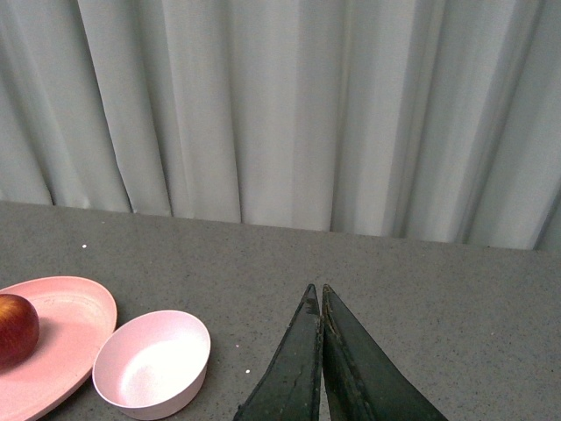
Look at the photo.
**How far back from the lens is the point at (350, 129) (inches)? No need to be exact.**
24 inches

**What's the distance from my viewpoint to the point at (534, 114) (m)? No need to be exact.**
0.55 meters

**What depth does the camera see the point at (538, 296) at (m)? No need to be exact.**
0.52 meters

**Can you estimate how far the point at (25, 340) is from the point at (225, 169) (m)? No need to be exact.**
0.38 meters

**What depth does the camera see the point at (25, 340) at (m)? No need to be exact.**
0.41 meters

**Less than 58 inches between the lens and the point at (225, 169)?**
Yes

